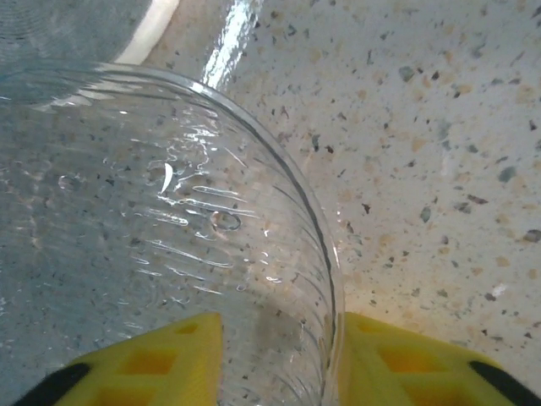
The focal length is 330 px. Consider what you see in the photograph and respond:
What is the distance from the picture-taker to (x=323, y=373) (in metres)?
0.100

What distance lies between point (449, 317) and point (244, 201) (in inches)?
2.49

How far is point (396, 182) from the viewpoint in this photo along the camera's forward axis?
0.084m

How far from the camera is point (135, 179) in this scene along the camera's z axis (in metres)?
0.109

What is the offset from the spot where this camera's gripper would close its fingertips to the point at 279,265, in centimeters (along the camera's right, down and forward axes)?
(0.1, -1.7, 0.5)

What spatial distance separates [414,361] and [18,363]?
16.9 cm

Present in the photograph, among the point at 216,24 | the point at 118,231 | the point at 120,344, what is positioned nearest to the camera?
the point at 120,344

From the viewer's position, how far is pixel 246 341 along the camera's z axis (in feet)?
0.344

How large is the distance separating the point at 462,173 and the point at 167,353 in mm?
79

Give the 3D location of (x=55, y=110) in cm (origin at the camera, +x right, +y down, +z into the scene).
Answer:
(-7.4, -3.3, 11.2)

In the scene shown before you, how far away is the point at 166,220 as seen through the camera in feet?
0.353

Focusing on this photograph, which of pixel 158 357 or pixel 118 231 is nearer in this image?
pixel 158 357

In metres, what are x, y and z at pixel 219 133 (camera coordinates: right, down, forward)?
(-0.015, -0.021, 0.097)

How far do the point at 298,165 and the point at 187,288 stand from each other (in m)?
0.056

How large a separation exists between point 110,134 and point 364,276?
0.092 meters

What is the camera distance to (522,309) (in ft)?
0.260

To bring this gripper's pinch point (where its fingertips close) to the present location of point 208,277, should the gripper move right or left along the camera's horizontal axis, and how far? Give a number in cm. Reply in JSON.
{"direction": "left", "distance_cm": 2.2}

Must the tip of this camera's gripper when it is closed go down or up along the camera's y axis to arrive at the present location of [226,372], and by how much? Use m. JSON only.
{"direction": "down", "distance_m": 0.021}

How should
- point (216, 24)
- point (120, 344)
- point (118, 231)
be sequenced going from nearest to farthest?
point (120, 344) → point (216, 24) → point (118, 231)

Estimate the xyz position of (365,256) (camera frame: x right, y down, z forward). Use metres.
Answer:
(0.025, 0.014, 0.090)

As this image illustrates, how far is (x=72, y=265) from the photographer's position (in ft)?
0.411

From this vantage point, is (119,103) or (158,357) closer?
(158,357)

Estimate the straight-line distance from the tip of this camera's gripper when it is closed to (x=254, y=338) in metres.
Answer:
0.016

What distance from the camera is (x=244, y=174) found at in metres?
0.097

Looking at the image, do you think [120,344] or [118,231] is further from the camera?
[118,231]

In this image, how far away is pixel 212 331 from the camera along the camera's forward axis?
0.082 meters
